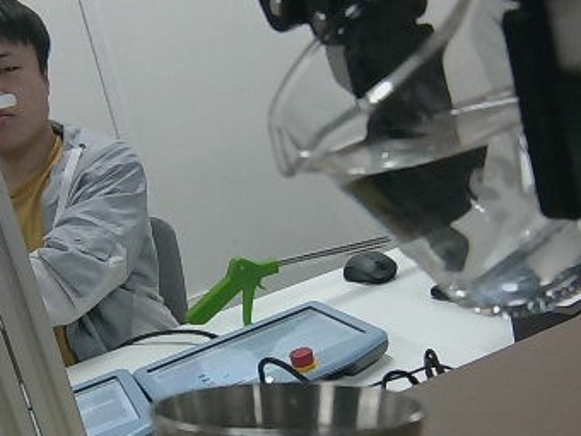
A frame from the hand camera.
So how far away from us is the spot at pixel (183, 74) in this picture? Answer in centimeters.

about 259.2 centimeters

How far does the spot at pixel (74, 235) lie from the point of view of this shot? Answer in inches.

about 49.3 inches

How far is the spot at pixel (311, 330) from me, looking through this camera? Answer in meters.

about 1.084 meters

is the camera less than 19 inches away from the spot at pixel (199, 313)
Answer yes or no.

no

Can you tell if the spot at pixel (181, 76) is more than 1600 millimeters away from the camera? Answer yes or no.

yes

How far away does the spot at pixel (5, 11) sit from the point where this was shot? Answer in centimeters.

about 122.4 centimeters

